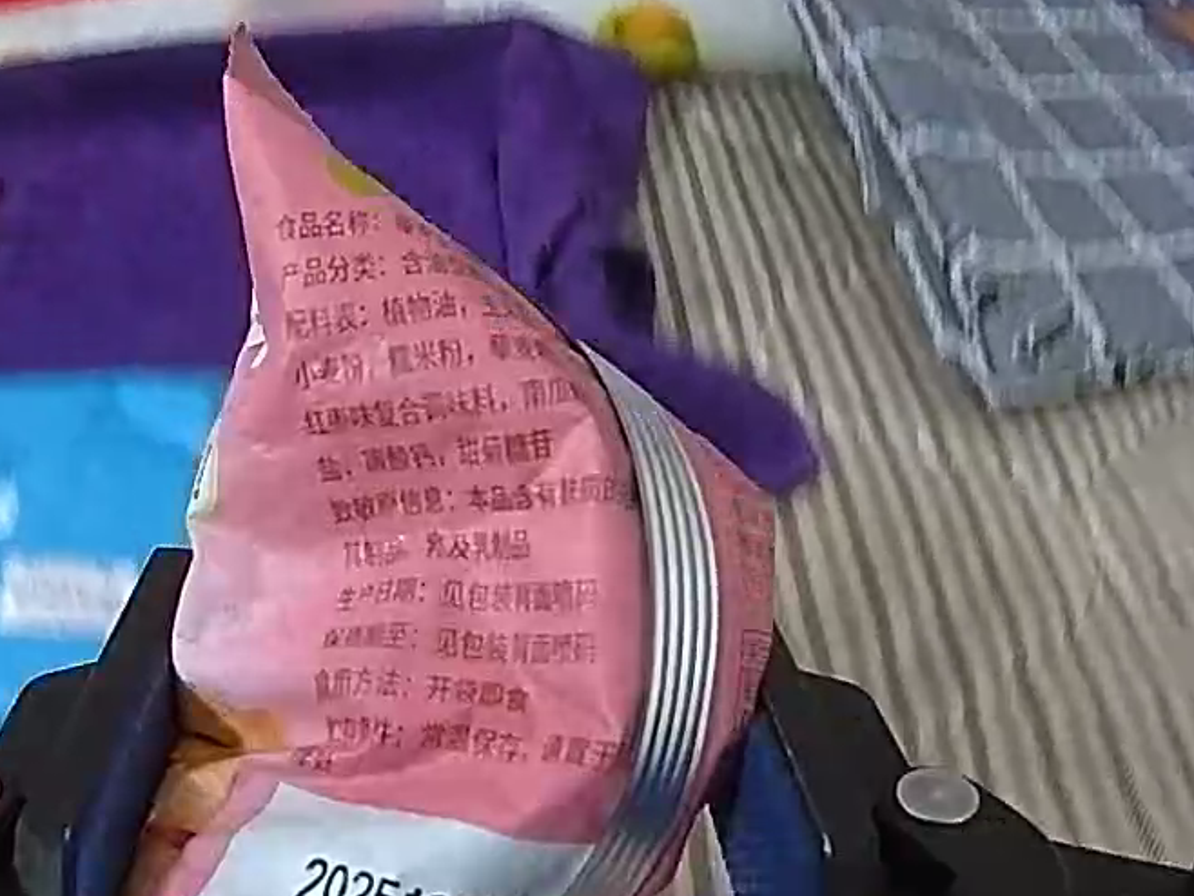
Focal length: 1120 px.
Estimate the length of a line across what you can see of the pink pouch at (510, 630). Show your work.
Actual size ≈ 5.0 cm
Endpoints: (185, 587), (763, 665)
Apparent size = √((763 − 185)² + (665 − 587)²) = 583 px
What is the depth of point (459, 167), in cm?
37.6
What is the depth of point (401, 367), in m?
0.09
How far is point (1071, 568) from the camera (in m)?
0.23
